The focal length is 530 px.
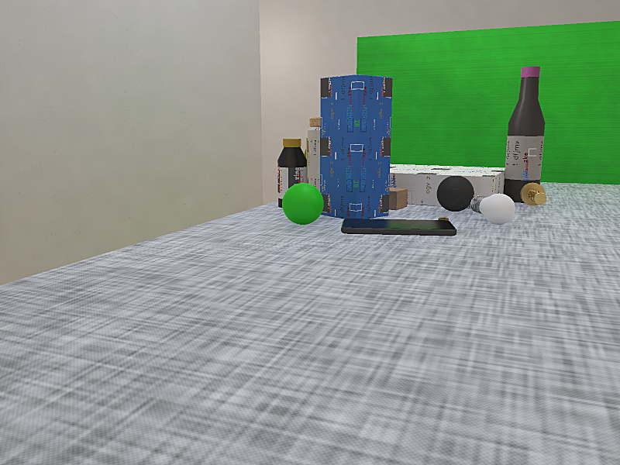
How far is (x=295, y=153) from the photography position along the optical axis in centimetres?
86.2

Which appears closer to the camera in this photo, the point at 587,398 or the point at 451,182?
the point at 587,398

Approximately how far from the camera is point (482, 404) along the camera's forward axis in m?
0.260

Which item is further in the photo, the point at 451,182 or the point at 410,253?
the point at 451,182

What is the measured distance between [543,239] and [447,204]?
20.5 cm

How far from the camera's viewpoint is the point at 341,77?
2.428ft

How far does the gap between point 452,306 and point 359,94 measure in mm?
407

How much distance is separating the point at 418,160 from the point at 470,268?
899 millimetres

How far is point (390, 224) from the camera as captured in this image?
2.254 ft

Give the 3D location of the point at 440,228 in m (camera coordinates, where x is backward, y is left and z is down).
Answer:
(-0.661, -0.162, -0.005)

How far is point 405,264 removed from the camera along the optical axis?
52.1 cm

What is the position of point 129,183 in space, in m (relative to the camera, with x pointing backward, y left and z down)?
(-1.035, 0.352, -0.096)

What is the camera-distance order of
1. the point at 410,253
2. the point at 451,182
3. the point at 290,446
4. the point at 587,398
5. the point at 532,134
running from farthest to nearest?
the point at 532,134, the point at 451,182, the point at 410,253, the point at 587,398, the point at 290,446

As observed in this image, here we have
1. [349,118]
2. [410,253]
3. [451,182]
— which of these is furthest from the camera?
[451,182]

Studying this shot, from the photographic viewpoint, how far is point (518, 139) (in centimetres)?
91.8

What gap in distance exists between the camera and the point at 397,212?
0.829 metres

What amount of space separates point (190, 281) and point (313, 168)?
16.73 inches

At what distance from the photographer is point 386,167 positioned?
783mm

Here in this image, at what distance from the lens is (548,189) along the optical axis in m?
1.126

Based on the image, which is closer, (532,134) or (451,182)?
(451,182)

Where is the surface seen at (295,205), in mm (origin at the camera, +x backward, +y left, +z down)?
(-700, 19, -35)

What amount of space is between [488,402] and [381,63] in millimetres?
1216

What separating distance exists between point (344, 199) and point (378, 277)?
0.302 meters
